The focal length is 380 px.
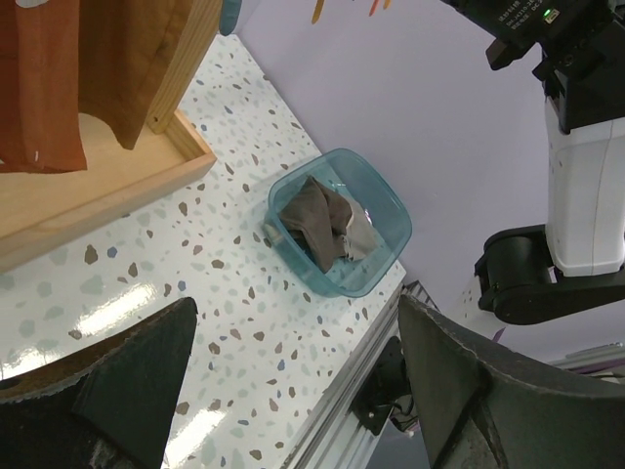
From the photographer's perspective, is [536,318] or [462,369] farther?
[536,318]

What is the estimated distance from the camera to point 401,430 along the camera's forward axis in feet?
2.242

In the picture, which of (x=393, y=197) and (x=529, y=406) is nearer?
(x=529, y=406)

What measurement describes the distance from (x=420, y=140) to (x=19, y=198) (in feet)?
2.261

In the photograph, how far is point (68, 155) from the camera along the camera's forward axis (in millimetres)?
299

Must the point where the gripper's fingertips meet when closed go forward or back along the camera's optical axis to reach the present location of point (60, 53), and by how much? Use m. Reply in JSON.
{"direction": "forward", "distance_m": 0.084}

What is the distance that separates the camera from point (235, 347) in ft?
1.806

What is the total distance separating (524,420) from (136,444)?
3.51 inches

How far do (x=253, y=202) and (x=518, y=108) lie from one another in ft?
1.687

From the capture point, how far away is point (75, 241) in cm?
47.1

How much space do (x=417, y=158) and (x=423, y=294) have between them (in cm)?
33.0

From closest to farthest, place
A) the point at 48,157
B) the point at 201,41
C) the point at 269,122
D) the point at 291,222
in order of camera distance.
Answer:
1. the point at 48,157
2. the point at 201,41
3. the point at 291,222
4. the point at 269,122

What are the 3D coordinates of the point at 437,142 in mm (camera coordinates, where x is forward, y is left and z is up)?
(784, -246, 197)

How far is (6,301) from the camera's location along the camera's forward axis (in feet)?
1.315

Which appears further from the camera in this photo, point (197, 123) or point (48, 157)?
point (197, 123)

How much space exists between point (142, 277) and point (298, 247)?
0.231 m

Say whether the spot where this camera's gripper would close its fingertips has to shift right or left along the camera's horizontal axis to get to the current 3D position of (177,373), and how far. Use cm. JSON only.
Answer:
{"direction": "left", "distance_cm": 3.8}

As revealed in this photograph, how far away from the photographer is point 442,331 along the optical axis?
102mm

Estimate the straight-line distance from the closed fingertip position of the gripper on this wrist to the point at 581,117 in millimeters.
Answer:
243

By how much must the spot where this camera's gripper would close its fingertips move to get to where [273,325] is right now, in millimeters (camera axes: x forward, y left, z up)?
(463, 64, -117)

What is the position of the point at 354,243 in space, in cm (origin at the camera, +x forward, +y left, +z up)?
(79.2, -7.3, -1.3)

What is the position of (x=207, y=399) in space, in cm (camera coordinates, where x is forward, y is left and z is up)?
(49.2, 14.5, -21.0)

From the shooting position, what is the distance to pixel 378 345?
75.1 cm

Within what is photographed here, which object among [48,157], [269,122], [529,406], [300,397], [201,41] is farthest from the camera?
[269,122]

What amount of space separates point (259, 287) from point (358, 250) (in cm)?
25.7

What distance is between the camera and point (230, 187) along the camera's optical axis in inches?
26.81

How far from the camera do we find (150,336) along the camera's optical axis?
4.11 inches
